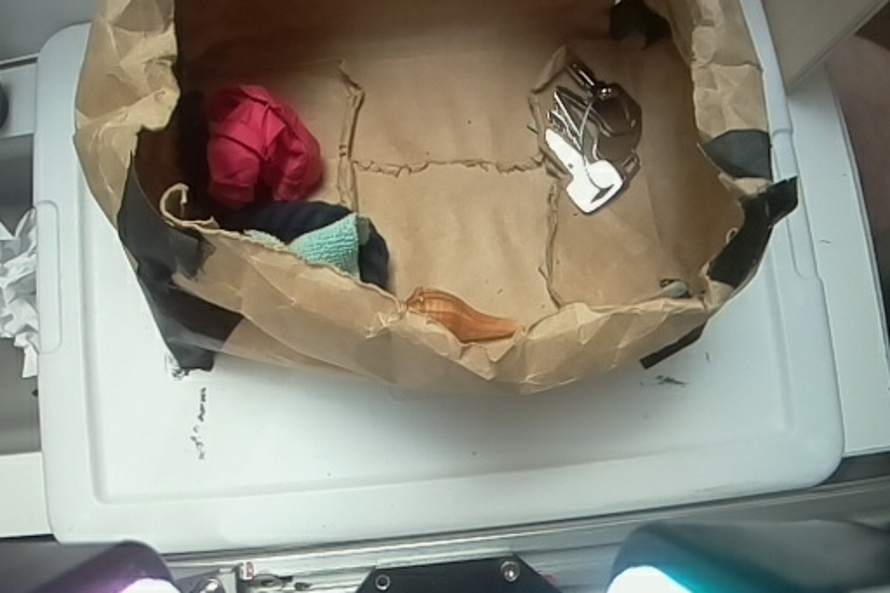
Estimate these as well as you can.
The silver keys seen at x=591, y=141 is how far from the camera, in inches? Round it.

12

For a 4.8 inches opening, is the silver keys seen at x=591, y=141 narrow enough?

yes

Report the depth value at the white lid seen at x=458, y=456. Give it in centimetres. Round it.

28

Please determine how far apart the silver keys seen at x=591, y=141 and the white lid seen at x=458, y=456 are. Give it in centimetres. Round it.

18

